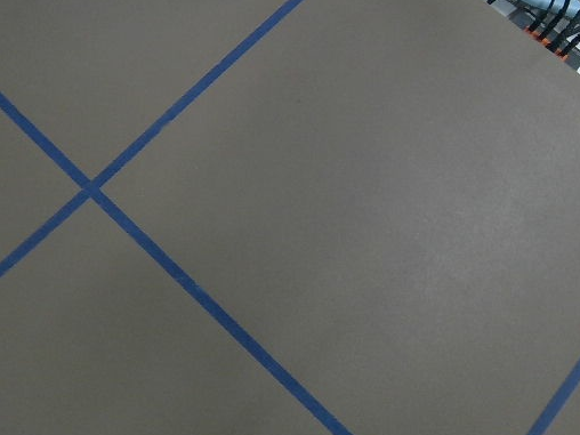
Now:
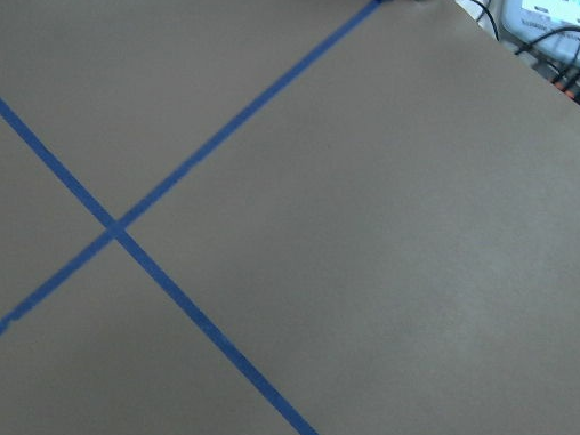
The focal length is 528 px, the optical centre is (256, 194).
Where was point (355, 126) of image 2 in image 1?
[325, 79]
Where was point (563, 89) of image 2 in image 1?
[540, 36]
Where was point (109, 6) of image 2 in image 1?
out of view
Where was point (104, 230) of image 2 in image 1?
[79, 189]
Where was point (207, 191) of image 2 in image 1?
[179, 148]
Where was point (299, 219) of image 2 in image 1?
[270, 173]
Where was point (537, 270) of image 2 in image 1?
[504, 214]
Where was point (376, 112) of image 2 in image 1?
[346, 65]
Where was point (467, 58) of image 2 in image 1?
[438, 8]
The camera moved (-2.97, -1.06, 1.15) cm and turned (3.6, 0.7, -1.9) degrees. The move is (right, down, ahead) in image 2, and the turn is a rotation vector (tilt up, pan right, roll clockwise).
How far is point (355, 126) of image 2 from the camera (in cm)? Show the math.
Match in image 1: (325, 79)
Lens distortion: small
With the camera's turn undone = (325, 79) rotated by (-3.6, -0.7, 1.9) degrees = (321, 116)
Disparity in x = 321 - 355 = -34 px
Pixels from centre = 321 - 256 = 65 px
Depth = (focal length × move right - pixels from centre × move ahead) / disparity = (528 × (-2.97) - 65 × 1.15) / (-34) = (-1568.16 - 74.75) / (-34) = -1642.91 / (-34) = 48.3 cm
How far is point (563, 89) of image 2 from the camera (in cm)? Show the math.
Match in image 1: (540, 36)
Lens distortion: small
With the camera's turn undone = (540, 36) rotated by (-3.6, -0.7, 1.9) degrees = (532, 82)
Disparity in x = 532 - 563 = -31 px
Pixels from centre = 532 - 256 = 276 px
Depth = (focal length × move right - pixels from centre × move ahead) / disparity = (528 × (-2.97) - 276 × 1.15) / (-31) = (-1568.16 - 317.4) / (-31) = -1885.56 / (-31) = 60.8 cm
